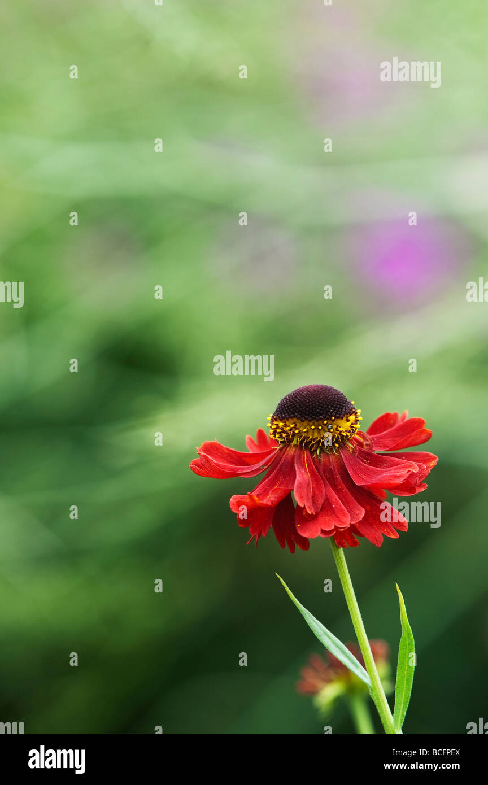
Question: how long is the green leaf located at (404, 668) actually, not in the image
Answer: 2.8cm

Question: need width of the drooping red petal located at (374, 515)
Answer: 0.9cm

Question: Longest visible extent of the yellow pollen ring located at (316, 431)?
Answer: 2.0cm

